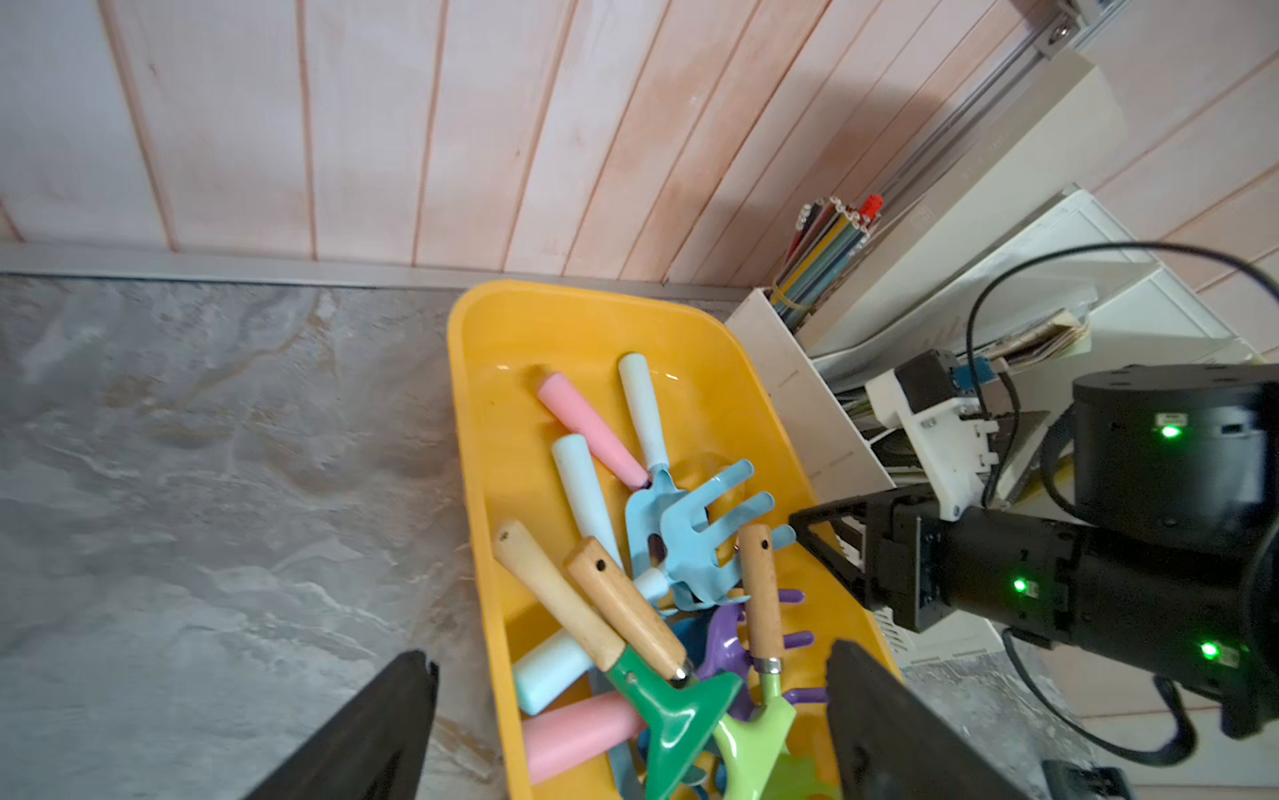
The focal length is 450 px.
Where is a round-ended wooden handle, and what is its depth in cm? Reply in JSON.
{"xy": [517, 548], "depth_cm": 22.7}
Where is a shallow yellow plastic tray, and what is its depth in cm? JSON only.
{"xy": [526, 331], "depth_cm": 30.3}
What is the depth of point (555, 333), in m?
0.317
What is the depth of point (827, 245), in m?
0.339
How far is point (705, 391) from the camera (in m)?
0.402
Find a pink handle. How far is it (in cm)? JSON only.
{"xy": [561, 398], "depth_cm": 30.9}
